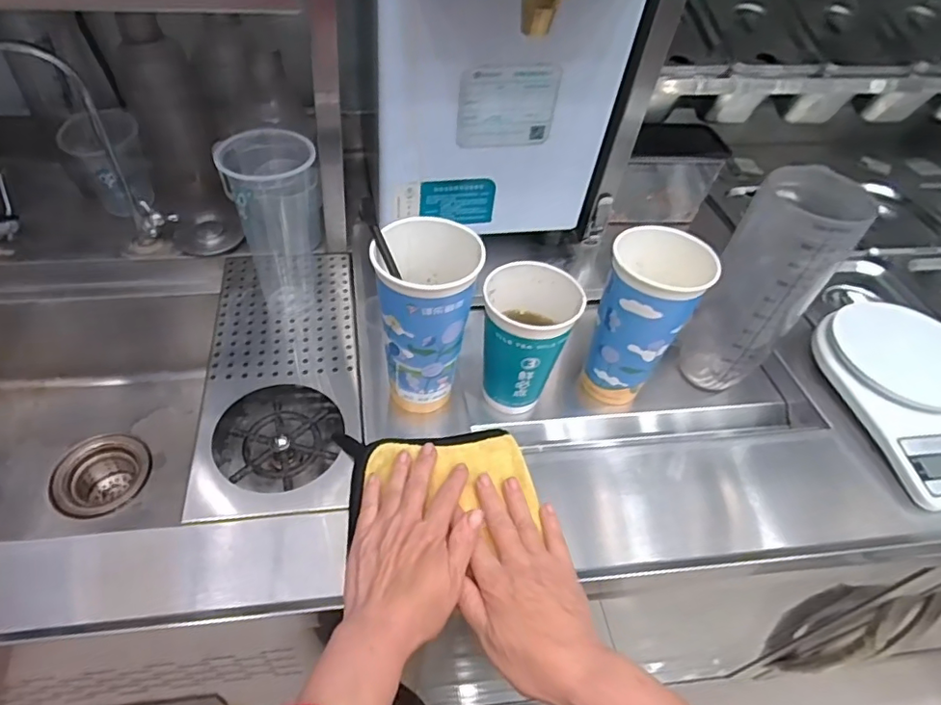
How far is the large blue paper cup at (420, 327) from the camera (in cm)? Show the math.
Opposite edges: (425, 217), (425, 413)
Physical size ≈ 17.7 cm
Apparent size = 413 − 217 = 196 px
Focal length ≈ 560 px
Depth = focal length × physical size ÷ apparent size = 560 × 17.7 ÷ 196 = 50.6 cm
